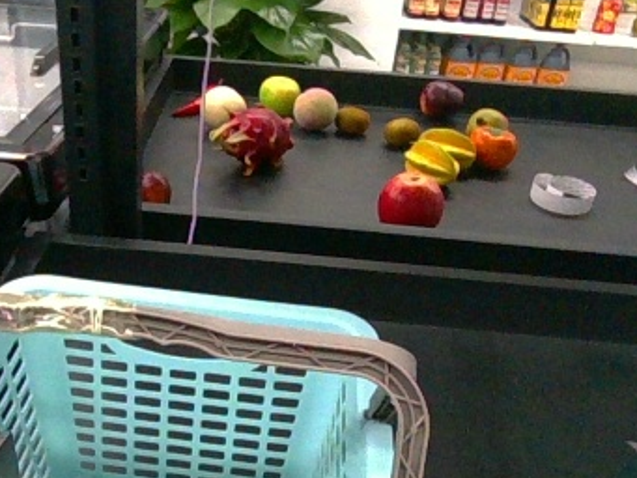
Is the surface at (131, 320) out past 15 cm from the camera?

yes

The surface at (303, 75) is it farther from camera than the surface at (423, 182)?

yes

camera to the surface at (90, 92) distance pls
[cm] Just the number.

82.8

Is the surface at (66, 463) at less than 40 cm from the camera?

no

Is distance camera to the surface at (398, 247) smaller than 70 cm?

no

